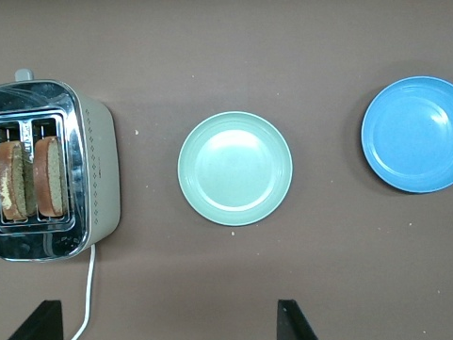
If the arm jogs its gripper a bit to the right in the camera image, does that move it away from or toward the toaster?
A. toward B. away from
B
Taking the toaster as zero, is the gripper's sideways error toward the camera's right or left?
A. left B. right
B
